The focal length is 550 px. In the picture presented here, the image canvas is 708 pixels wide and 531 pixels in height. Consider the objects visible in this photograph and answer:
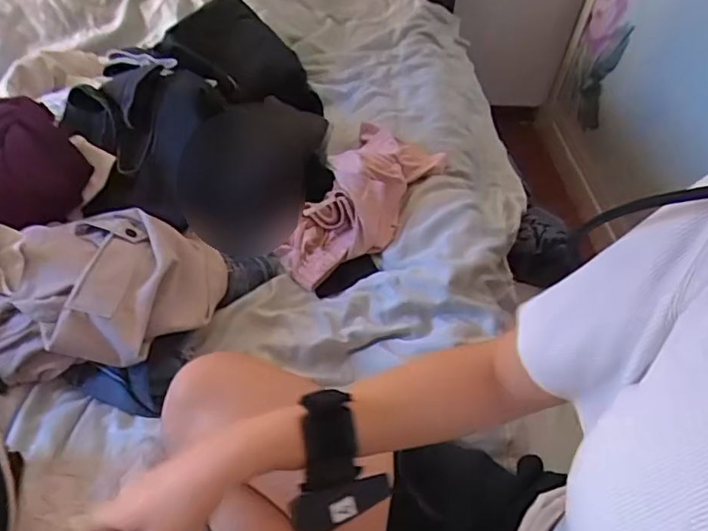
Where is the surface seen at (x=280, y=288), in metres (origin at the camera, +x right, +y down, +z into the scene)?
(-0.099, 0.031, 0.741)

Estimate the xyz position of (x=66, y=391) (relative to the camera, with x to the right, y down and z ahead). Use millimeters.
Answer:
(-333, 146, 632)

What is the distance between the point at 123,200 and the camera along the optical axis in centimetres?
81.8

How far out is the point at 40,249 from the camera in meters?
0.628

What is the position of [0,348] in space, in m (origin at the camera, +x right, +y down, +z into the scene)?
(-0.395, 0.093, 0.608)

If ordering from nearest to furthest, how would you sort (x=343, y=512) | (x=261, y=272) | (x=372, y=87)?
(x=343, y=512) → (x=261, y=272) → (x=372, y=87)

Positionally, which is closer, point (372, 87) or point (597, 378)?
point (597, 378)

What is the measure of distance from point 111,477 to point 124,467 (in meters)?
0.015

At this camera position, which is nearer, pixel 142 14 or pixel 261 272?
pixel 261 272

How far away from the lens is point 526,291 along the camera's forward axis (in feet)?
2.738

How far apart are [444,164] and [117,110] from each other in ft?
1.677

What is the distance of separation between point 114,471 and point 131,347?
12.7 centimetres

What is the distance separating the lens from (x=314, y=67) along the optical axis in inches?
47.06

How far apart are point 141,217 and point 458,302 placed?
43.2 cm

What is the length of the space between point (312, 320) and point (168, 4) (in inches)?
33.82

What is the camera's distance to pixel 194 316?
0.654m

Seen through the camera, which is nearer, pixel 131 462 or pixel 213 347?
pixel 131 462

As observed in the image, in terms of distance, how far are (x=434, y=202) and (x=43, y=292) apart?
0.544 m

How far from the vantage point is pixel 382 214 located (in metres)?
0.809

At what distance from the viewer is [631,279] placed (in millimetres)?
296

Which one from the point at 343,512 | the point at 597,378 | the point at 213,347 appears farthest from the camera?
the point at 213,347

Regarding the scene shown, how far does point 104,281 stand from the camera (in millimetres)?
625

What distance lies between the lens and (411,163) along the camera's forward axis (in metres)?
0.904
